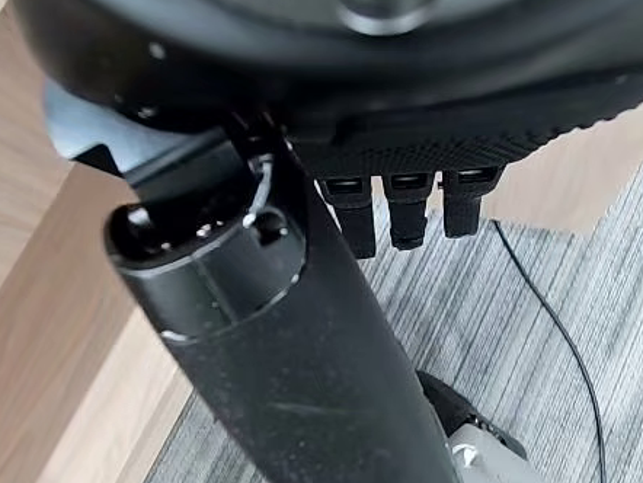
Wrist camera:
- What's the difference between how far pixel [543, 357] is and how far pixel [124, 253] is from the camera? Answer in a sentence.
- I'd say 482 mm.
- What is the distance between the camera and pixel [303, 328]? Answer in a sentence.
- The depth is 76 mm.
- Compute the depth of pixel [108, 284] in camera coordinates. Answer in a sentence.
- It's roughly 680 mm from the lens.
- Please compute the straight-line distance between pixel [543, 357] and pixel [530, 447]. Answer in a sentence.
- The distance is about 117 mm.
- What's the camera depth reading for pixel [530, 447]? Tell me briefly.
- Estimated at 521 mm.
- Looking at this photo, what's the depth of pixel [639, 435]? Answer in a sentence.
- I'd estimate 490 mm.
- Check whether the distance from the camera to pixel [611, 316] exceeds 900 mm. Reply YES or NO.
- NO
